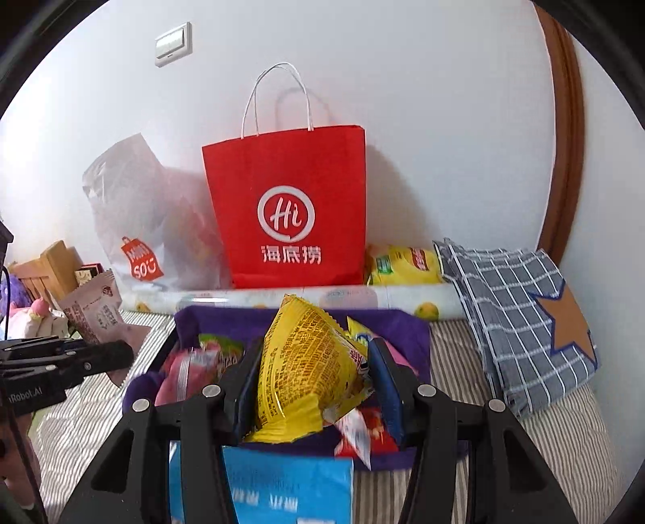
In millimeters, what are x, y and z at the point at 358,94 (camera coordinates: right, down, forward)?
(67, -306, 324)

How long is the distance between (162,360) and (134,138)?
35.5 centimetres

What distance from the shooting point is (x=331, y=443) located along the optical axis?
0.693 feet

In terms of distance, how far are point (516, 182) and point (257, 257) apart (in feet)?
1.754

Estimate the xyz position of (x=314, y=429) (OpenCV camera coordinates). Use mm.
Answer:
(-1, 49, 70)

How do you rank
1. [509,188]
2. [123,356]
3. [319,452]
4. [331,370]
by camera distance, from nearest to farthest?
[331,370] → [123,356] → [319,452] → [509,188]

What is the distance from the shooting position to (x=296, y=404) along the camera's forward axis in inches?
2.96

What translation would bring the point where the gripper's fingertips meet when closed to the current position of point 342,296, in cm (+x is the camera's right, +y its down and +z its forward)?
(3.3, -1.0, 22.3)

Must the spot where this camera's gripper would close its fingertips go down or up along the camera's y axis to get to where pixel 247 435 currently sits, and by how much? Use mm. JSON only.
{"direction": "down", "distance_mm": 18}

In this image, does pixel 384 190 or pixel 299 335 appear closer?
pixel 299 335

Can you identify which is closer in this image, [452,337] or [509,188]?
[452,337]

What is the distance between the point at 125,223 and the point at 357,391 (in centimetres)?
42.2

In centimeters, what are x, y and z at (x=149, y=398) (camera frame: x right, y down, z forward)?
(-20.9, 14.8, 22.7)

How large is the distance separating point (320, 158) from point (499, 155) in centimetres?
36.1

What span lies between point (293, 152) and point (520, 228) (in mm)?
504

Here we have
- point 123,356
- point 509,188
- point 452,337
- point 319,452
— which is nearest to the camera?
point 123,356

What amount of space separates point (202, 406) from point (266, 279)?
349 mm

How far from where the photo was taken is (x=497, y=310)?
29.0 centimetres

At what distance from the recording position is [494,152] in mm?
340

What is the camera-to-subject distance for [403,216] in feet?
1.449

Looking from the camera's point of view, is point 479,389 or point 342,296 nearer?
point 479,389

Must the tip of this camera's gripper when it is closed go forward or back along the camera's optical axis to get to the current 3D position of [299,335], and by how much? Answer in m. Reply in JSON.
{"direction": "back", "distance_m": 0.031}

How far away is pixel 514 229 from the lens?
41.9cm

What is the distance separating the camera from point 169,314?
1.280ft

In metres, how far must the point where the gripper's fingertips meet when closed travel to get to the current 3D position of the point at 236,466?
0.131

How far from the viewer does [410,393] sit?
74mm

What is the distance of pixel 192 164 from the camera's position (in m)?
0.408
